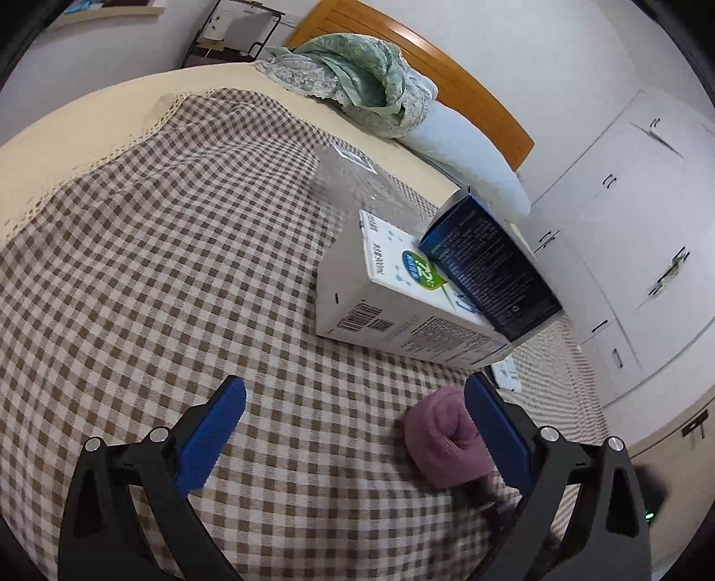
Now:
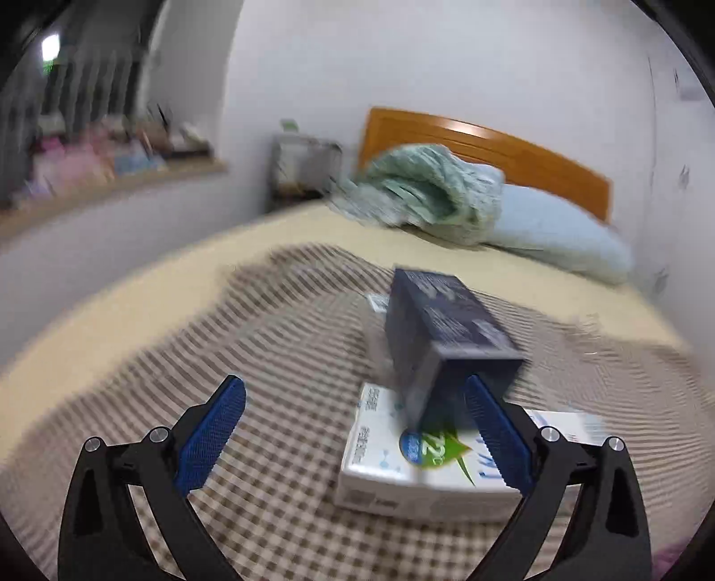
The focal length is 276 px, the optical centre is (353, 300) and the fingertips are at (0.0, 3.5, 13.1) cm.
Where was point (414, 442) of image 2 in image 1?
[412, 263]
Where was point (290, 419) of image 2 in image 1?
[255, 246]
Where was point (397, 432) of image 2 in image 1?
[399, 253]
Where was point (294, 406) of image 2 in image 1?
[255, 233]
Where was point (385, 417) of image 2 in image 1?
[387, 239]
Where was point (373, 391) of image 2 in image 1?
[368, 217]
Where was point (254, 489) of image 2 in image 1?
[232, 323]
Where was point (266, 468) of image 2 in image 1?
[239, 298]
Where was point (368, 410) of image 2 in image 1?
[371, 230]
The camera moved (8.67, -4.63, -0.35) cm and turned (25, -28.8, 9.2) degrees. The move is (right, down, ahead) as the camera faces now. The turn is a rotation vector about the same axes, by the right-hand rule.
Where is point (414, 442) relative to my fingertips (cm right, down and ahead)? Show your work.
In image 1: (412, 263)
Lens distortion: noticeable, but triangulation still works here
Without the rotation = (412, 263) rotated by (-25, 28.8, -9.2) degrees = (601, 369)
Parallax in x = 601 - 414 = 187 px
Pixels from centre = 601 - 353 = 248 px
Depth = (focal length * move right - pixels from centre * move ahead) / parallax = (276 * 8.67 - 248 * (-0.35)) / 187 = (2392.92 - (-86.8)) / 187 = 2479.72 / 187 = 13.3 cm
Right of the camera ≈ 3.3 cm
Down from the camera ≈ 7.7 cm
Offset = (right, down, depth) - fingertips = (3.3, 7.7, 13.3) - (0.0, 3.5, 13.1) = (3.3, 4.2, 0.2) cm
Would the fingertips close on that exact spot? no
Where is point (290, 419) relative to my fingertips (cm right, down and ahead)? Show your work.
In image 1: (255, 246)
Lens distortion: small
Without the rotation = (255, 246) rotated by (-25, 28.8, -9.2) degrees = (402, 375)
Parallax in x = 402 - 290 = 112 px
Pixels from centre = 402 - 353 = 49 px
Depth = (focal length * move right - pixels from centre * move ahead) / parallax = (276 * 8.67 - 49 * (-0.35)) / 112 = (2392.92 - (-17.15)) / 112 = 2410.07 / 112 = 21.5 cm
Right of the camera ≈ -5.4 cm
Down from the camera ≈ 10.1 cm
Offset = (right, down, depth) - fingertips = (-5.4, 10.1, 21.5) - (0.0, 3.5, 13.1) = (-5.4, 6.6, 8.4) cm
Would the fingertips close on that exact spot? no
